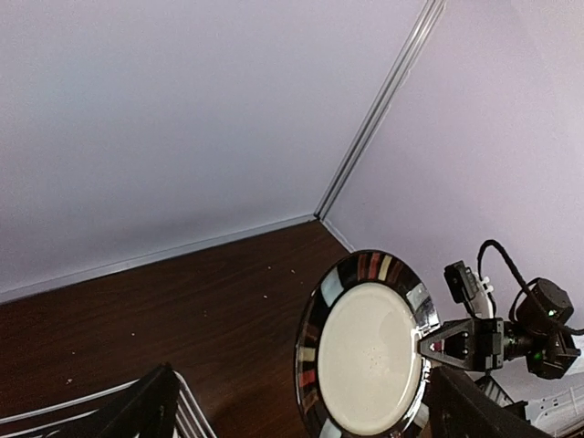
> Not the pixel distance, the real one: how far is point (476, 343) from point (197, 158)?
52 centimeters.
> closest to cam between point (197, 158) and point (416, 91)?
Point (197, 158).
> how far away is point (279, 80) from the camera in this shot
52 centimeters.
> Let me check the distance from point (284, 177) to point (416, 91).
41 centimeters.
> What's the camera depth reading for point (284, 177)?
73 centimeters.
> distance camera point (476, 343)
31 centimeters.
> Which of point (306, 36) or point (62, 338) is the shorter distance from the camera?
Point (62, 338).
